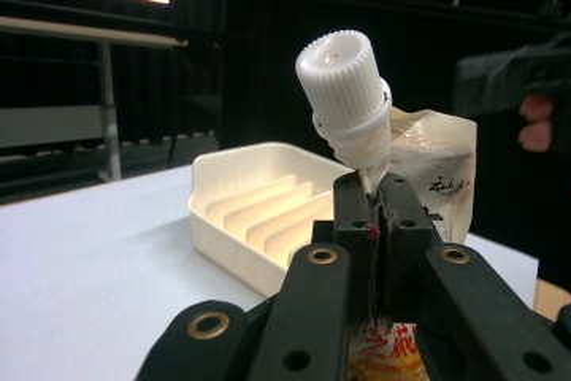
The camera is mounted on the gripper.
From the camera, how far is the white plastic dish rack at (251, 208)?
about 32.6 cm
